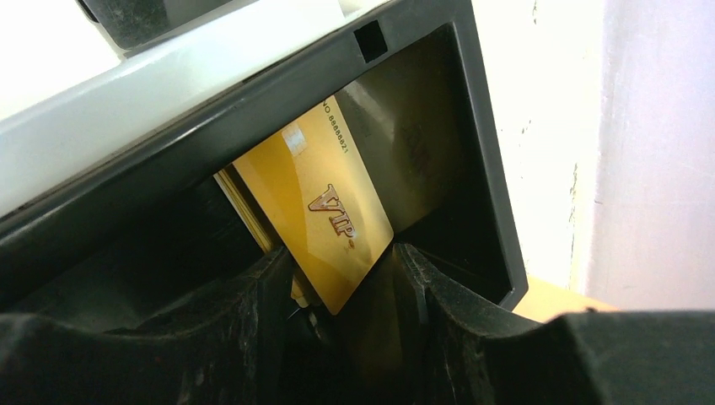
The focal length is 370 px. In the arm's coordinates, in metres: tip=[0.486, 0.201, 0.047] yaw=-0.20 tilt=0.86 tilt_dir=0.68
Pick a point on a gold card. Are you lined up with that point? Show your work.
Gold card: at (303, 172)
Going straight down, the gripper lands at: (338, 247)
Offset right in the picture: about -0.016 m
Offset up in the picture: about 0.033 m
Picture right, in the arm's axes = (cos(yaw), sin(yaw)) = (cos(-0.20), sin(-0.20)) = (0.980, -0.199)
Picture up, in the arm's axes = (-sin(yaw), cos(yaw)) = (0.199, 0.980)
Move = offset right * picture right + offset up * picture up = -0.016 * (0.980, -0.199) + 0.033 * (0.199, 0.980) = (-0.009, 0.036) m
Target = tip + move = (0.486, 0.201) + (-0.009, 0.036) = (0.477, 0.237) m
Distance to move = sqrt((-0.009)^2 + 0.036^2) = 0.037 m
Lined up (within 0.02 m)? 0.037 >= 0.02, so no
